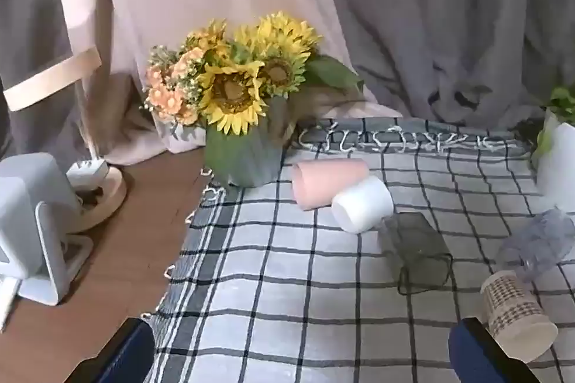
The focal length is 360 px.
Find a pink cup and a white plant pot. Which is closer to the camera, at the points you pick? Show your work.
Pink cup: pixel (316, 179), depth ≈ 50.2 cm
White plant pot: pixel (570, 171), depth ≈ 45.2 cm
Depths: 45.2 < 50.2
Closer to the camera: white plant pot
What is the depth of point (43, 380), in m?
0.335
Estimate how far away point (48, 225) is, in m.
0.393
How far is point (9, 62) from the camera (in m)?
0.516
